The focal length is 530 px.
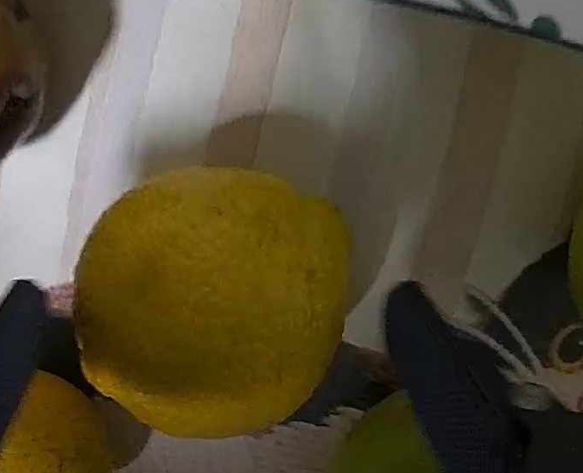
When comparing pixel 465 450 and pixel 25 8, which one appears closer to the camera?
pixel 465 450

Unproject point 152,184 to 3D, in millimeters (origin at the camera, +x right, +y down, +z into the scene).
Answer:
(-29, -11, 108)

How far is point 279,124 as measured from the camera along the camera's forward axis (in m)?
0.14

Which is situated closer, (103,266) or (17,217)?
(103,266)

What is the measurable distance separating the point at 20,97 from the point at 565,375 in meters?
0.17

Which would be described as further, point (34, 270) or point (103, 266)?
point (34, 270)

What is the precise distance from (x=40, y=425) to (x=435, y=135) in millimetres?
133

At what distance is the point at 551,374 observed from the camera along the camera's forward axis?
148 mm

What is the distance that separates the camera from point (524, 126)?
0.13m

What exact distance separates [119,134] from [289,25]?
5.8cm

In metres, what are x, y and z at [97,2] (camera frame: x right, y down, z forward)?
(-0.057, -0.069, 0.139)

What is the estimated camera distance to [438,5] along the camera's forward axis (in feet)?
0.34

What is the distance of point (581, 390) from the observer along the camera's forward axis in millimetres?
148

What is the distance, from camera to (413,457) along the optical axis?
113mm

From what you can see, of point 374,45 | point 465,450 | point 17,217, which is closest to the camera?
point 465,450

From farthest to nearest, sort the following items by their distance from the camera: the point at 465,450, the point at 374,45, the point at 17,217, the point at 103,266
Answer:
1. the point at 17,217
2. the point at 374,45
3. the point at 103,266
4. the point at 465,450

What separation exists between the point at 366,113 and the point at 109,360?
88mm

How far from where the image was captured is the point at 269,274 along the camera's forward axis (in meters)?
0.10

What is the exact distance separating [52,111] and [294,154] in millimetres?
75

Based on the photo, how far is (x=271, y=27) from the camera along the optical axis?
0.14 m

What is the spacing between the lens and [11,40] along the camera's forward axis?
0.352ft

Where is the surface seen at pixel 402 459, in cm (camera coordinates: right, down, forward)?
(2.7, 5.2, 11.5)

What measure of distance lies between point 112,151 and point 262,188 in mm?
63
